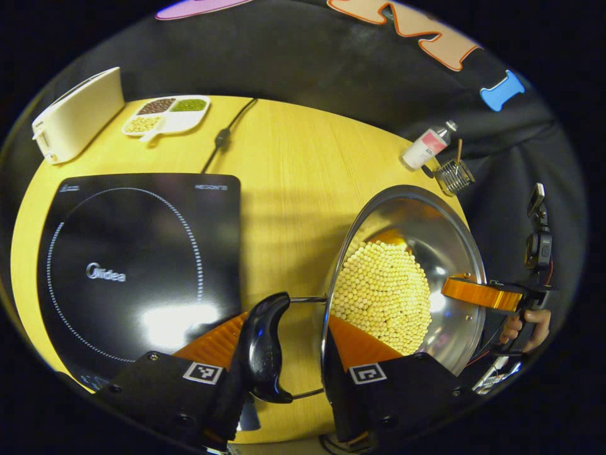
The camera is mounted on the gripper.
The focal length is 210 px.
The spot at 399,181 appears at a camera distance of 41.4 centimeters.
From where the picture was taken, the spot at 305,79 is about 32.5 centimeters away.
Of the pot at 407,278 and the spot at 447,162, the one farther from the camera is the spot at 447,162.
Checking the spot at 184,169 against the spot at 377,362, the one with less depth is the spot at 377,362.
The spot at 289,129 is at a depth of 35.2 centimeters.
